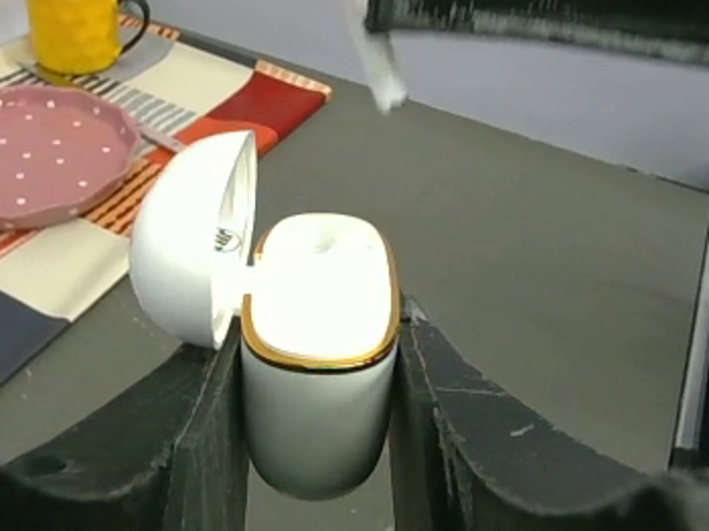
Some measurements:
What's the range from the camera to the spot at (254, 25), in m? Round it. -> That's 0.92 metres.
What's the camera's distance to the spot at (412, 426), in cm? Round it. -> I'd estimate 10 centimetres.
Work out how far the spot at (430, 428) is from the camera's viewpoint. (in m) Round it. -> It's roughly 0.09 metres from the lens.
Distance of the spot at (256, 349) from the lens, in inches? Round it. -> Close to 4 inches.
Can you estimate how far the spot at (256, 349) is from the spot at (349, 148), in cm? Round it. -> About 64 centimetres.
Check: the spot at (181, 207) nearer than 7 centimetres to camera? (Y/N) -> N
